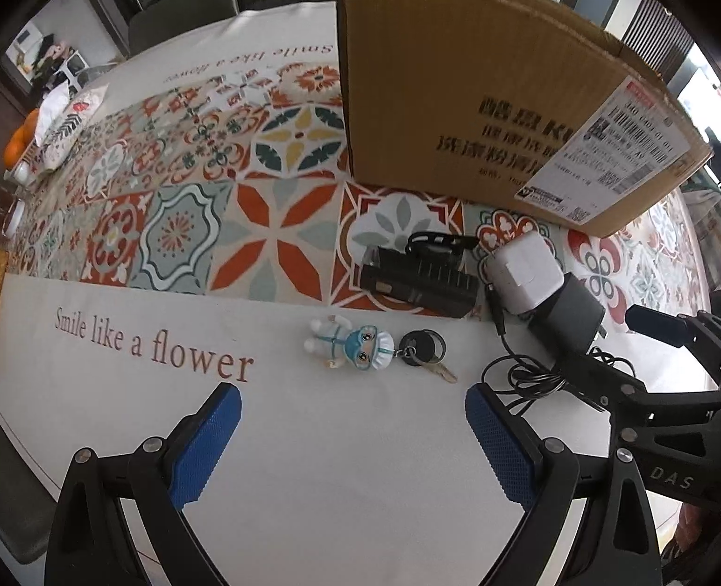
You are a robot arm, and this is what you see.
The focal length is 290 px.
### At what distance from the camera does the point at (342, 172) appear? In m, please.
0.211 m or so.

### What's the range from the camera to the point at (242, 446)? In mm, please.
About 161 mm.

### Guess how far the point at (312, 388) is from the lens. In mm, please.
172 mm or so.

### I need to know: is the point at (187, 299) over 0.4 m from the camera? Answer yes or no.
no

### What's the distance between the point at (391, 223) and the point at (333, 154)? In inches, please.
Estimated: 3.1 in.

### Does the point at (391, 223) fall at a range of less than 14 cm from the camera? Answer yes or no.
no

